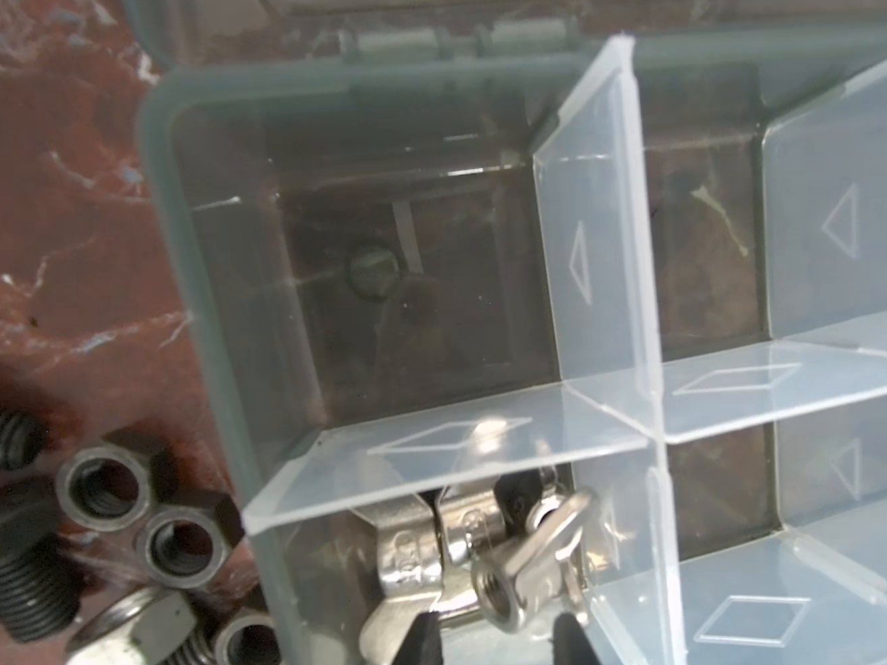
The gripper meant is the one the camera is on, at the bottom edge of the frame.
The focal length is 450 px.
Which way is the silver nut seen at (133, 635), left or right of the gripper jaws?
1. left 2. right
1
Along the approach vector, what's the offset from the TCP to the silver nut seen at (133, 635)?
9 millimetres
